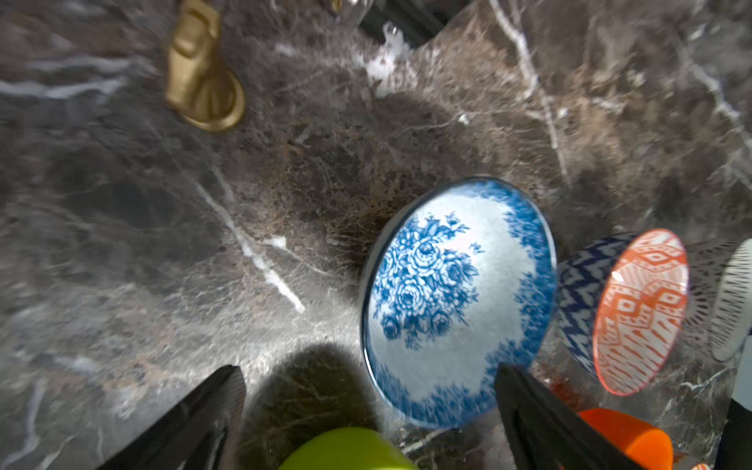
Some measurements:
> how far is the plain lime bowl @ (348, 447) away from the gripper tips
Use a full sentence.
The distance from the fingertips to the plain lime bowl @ (348, 447) is 7 cm.
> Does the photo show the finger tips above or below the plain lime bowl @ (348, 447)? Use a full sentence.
The finger tips appear above the plain lime bowl @ (348, 447) in the photo.
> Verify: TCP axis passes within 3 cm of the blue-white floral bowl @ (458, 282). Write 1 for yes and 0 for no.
0
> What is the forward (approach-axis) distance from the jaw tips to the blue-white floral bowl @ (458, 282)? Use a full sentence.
Measured along the approach axis, the fingertips are short of the blue-white floral bowl @ (458, 282) by 8 cm.
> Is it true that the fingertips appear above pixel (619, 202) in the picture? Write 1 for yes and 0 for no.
0.
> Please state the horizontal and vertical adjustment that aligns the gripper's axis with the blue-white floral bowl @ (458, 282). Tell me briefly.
Go 6 cm to the right and 2 cm down.
